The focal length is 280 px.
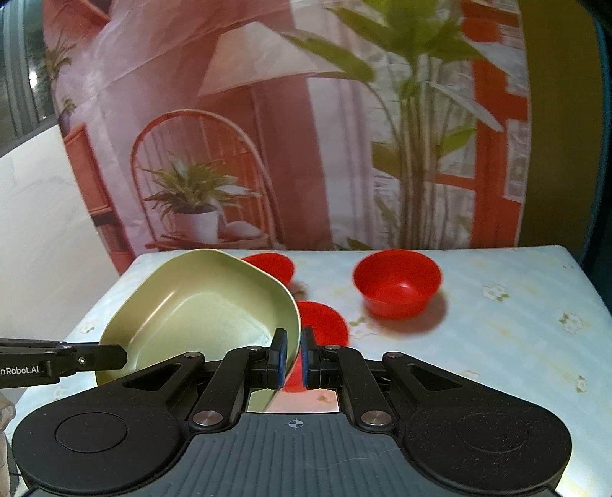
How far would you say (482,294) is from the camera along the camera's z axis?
13.95 inches

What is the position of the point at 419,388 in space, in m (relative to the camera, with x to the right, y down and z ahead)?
(0.033, 0.032, 0.064)

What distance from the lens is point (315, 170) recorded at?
1.731ft

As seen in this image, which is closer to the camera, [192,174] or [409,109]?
[409,109]

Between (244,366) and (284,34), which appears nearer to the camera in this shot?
(244,366)

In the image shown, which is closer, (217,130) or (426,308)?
(426,308)

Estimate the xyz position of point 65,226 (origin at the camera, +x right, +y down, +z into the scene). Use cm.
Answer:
(-92.3, -16.3, 87.5)

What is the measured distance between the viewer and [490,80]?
30.9 centimetres

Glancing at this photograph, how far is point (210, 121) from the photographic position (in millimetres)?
523

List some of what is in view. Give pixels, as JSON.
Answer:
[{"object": "plate", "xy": [270, 266]}]

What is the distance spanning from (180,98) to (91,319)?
505 mm

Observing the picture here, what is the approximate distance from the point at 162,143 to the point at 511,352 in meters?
0.772

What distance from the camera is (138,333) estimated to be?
0.638ft

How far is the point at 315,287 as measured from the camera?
0.451 meters

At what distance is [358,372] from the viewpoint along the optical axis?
3.05 inches

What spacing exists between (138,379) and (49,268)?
48.29 inches

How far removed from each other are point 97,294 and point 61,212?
400 millimetres

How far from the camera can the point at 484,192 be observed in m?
0.425
